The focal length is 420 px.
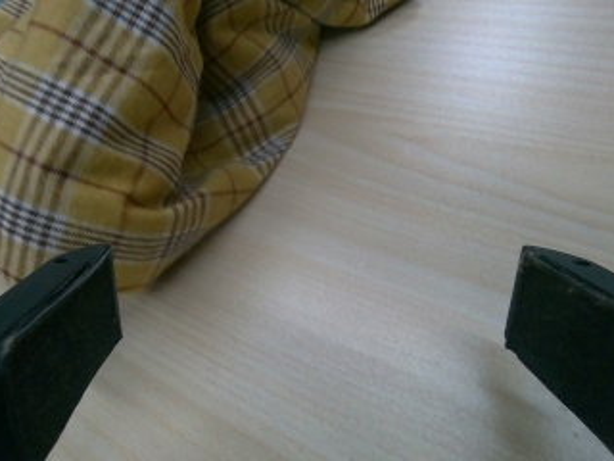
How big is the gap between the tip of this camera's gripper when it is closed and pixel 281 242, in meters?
0.037

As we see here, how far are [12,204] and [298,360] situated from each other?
8.9 cm

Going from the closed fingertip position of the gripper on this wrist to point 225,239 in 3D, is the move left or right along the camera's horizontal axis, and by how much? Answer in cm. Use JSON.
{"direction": "left", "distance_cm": 3.0}

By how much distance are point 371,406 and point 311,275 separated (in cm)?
4.4

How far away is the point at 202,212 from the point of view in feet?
0.435

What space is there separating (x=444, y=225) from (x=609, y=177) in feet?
0.179

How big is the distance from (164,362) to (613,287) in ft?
0.383

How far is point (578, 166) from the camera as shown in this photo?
147 mm

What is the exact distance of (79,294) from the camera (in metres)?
0.070

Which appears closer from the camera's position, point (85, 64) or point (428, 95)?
point (85, 64)

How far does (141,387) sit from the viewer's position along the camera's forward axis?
127mm

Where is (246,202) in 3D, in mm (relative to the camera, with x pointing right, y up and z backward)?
(-24, 11, -161)

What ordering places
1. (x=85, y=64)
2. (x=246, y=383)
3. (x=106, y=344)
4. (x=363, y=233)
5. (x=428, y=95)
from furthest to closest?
1. (x=428, y=95)
2. (x=363, y=233)
3. (x=246, y=383)
4. (x=85, y=64)
5. (x=106, y=344)

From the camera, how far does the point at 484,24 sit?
0.197 m

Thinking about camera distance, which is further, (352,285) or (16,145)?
(352,285)

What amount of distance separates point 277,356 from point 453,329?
5.2 cm

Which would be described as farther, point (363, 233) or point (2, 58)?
point (363, 233)

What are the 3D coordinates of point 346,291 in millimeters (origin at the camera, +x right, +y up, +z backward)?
(12, -19, -135)

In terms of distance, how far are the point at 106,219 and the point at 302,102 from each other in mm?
101

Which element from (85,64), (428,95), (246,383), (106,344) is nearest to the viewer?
(106,344)

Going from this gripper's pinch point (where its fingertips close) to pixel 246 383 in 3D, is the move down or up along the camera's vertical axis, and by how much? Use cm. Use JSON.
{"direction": "down", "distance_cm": 3.9}

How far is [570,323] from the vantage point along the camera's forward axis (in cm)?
7.7

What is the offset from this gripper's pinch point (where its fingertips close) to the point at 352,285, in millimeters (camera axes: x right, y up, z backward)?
(15, -11, -23)

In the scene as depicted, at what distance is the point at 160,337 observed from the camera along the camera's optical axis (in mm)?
135

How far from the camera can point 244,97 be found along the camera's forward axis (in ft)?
0.538

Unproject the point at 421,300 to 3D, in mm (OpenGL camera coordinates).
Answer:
(34, -21, -129)

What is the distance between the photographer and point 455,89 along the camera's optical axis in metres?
0.176
